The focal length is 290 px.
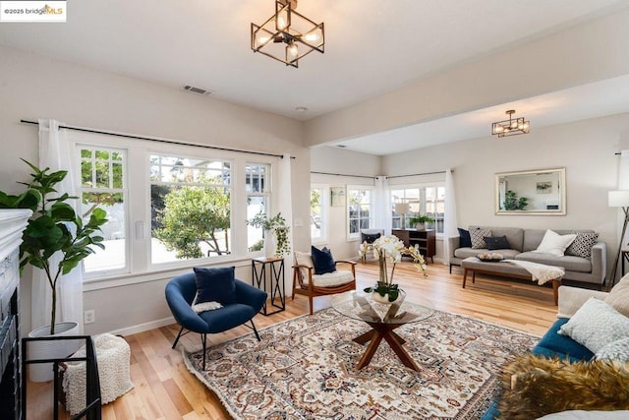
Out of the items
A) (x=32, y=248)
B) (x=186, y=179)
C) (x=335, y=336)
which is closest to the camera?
(x=32, y=248)

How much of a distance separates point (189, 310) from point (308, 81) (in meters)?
2.71

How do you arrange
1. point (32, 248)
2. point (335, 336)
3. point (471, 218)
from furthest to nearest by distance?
1. point (471, 218)
2. point (335, 336)
3. point (32, 248)

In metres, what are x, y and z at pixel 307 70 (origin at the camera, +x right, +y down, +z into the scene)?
(-0.08, -1.49, 3.13)

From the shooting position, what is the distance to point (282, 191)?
4578 millimetres

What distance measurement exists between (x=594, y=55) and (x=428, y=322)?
2.94 m

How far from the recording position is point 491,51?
109 inches

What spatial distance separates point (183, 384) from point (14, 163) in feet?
8.21

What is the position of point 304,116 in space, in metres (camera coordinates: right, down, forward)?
(-0.16, -1.49, 4.66)

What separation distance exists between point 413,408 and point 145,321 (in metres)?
2.98

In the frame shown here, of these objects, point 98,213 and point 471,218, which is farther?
point 471,218

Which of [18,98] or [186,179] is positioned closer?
[18,98]

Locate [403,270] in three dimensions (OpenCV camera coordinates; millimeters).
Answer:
(1931, 1323, 6355)

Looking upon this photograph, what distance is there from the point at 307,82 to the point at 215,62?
1.02 metres

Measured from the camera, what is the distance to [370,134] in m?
4.11

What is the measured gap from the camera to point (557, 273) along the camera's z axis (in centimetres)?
408

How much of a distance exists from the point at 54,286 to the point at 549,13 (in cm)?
458

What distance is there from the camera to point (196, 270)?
10.2ft

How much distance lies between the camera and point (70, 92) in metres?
2.93

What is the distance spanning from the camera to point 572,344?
2.04 m

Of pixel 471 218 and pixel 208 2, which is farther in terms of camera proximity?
pixel 471 218

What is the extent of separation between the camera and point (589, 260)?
4.51 meters

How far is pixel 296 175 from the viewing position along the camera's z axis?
481cm
